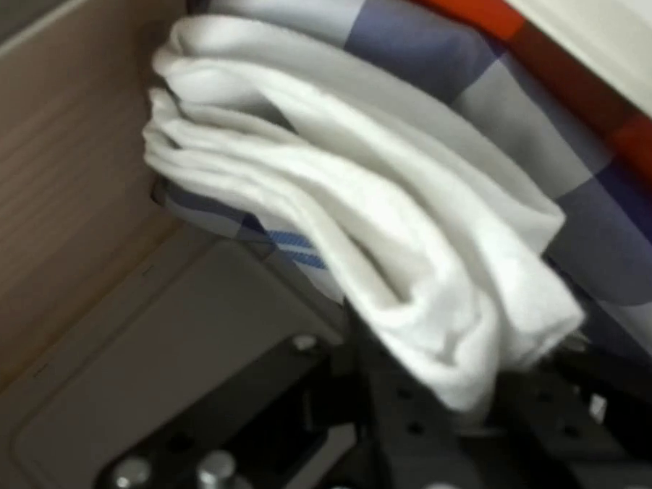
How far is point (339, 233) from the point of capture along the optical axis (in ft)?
0.41

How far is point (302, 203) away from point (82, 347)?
27.0 centimetres

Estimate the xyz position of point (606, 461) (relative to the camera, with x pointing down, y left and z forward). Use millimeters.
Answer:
(32, -42, 81)

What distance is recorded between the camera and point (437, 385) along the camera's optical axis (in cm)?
10.3

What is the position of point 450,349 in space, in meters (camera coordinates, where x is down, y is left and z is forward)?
(0.022, -0.026, 0.114)

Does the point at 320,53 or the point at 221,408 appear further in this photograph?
the point at 320,53

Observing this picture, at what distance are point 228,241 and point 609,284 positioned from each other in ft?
0.86

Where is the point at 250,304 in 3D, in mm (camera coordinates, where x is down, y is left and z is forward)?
(42, 53, 368)

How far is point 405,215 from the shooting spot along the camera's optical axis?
12.0 centimetres

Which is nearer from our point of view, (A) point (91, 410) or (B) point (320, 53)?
(B) point (320, 53)

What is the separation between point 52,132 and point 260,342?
204mm

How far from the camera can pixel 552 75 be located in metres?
0.15

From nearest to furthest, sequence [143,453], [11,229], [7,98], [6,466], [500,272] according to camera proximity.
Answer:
[143,453] < [500,272] < [7,98] < [11,229] < [6,466]

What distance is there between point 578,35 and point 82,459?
1.101 ft

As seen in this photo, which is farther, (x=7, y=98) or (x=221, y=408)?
(x=7, y=98)

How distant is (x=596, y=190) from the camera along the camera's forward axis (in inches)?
6.12

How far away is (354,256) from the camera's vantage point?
0.12m

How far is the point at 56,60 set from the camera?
175 mm

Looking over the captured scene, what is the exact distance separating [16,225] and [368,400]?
190mm

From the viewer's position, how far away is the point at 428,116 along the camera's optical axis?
141mm

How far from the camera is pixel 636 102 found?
0.390ft

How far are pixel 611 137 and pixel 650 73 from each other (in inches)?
1.63

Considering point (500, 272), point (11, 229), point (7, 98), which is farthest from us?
point (11, 229)
